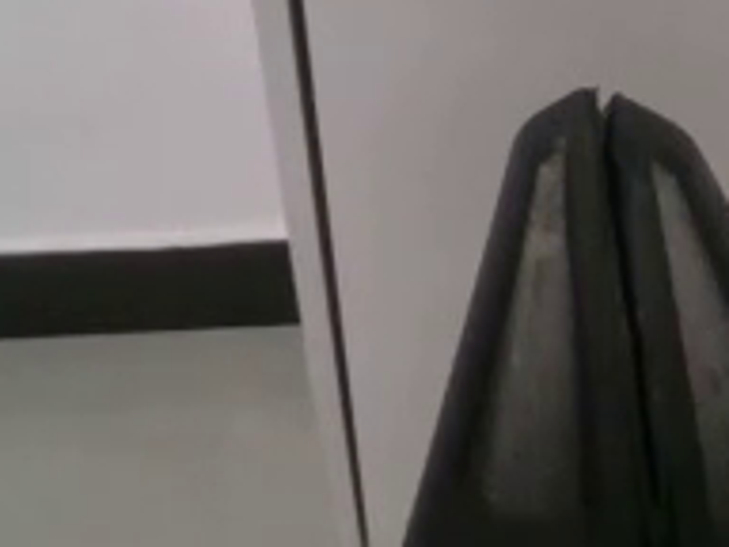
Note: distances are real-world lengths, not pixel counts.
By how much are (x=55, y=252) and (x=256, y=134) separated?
149 mm

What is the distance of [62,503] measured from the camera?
28.93 inches

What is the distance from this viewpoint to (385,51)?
12.60 inches

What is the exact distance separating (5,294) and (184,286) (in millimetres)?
106

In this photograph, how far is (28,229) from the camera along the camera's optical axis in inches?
29.68

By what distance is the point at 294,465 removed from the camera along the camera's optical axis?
73.9 centimetres

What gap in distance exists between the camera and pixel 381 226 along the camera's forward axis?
366mm

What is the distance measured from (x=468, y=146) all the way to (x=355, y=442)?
143mm

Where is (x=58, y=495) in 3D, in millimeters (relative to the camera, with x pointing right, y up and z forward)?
(-170, -124, 739)

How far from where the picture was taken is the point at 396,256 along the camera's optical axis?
37.6 centimetres

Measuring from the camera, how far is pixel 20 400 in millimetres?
780

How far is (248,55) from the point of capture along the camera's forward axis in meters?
0.662

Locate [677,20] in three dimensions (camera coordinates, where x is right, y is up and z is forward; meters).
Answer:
(0.082, 0.066, 0.317)

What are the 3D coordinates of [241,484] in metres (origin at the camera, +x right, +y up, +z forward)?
(-0.068, -0.119, 0.733)

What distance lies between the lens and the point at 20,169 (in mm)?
723
